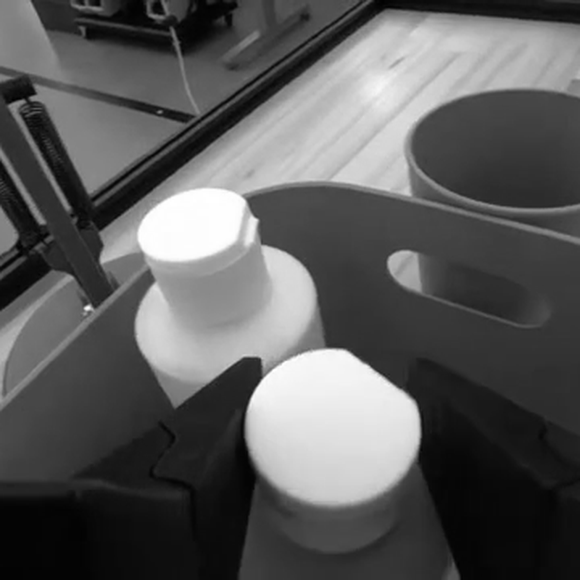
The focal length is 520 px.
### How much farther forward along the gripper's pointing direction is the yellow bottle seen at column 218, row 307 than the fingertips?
16 millimetres

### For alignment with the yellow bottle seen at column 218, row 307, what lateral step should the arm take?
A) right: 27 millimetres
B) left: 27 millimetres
B)

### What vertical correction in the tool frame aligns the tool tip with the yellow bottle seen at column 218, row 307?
Up: 11 millimetres

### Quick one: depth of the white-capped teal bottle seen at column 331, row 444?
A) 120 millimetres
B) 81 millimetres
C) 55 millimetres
B)

